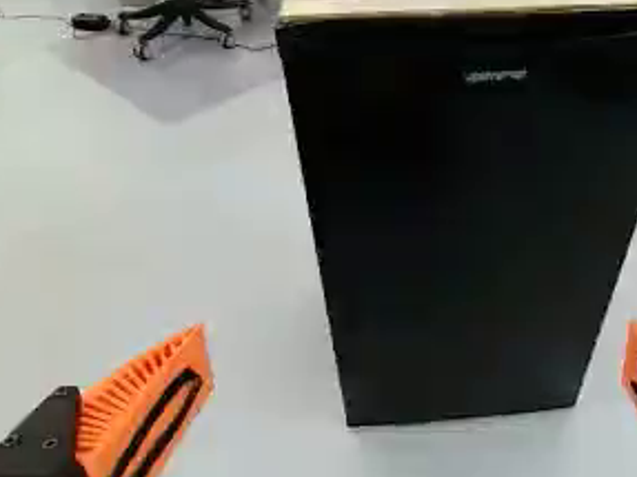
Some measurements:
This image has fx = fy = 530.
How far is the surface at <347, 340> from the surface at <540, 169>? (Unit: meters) around 0.42 meters
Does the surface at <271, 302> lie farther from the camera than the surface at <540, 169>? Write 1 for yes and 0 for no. 1
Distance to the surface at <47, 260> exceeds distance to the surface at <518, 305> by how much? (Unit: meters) around 0.76 meters
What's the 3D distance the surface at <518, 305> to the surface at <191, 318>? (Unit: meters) around 0.80 meters
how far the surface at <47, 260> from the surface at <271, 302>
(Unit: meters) around 0.65 meters
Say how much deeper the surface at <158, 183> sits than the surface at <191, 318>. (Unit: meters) around 0.45 meters
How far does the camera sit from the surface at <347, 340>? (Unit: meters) around 0.87 meters
